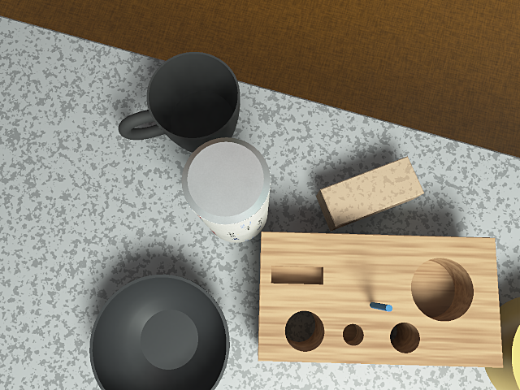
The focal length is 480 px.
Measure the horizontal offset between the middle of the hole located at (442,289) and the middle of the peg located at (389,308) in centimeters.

5.2

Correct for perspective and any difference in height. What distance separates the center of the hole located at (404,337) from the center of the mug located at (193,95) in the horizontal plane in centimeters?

23.6

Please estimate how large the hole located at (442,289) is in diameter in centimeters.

4.5

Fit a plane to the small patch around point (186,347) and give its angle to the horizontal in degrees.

0

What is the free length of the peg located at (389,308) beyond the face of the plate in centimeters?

4.5

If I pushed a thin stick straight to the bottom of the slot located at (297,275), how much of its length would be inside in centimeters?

1.2

